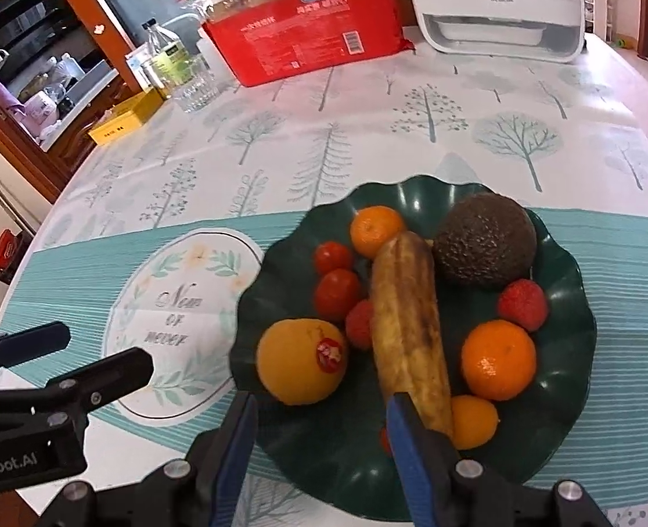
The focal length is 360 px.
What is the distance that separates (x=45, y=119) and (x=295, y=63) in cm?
143.9

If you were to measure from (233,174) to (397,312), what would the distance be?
311mm

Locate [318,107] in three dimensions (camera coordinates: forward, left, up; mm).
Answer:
(445, 7, 211)

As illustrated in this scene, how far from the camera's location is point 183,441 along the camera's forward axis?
0.234m

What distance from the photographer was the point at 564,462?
0.151 meters

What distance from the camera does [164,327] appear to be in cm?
30.5

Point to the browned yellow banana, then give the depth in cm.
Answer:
(409, 327), 16.4 cm

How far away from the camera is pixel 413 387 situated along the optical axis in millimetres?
151

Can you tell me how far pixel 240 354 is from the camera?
0.233m

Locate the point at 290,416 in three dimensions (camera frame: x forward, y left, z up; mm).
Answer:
(204, 21, -94)

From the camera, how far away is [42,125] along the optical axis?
1158mm

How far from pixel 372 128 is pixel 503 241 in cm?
24.0

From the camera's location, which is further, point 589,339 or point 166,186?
point 166,186

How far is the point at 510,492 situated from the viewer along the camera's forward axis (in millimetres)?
60

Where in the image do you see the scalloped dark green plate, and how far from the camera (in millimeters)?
(567, 390), 156 millimeters

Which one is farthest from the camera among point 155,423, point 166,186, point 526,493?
point 166,186

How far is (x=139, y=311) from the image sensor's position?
329 mm

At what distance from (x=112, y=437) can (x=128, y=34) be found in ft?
2.898
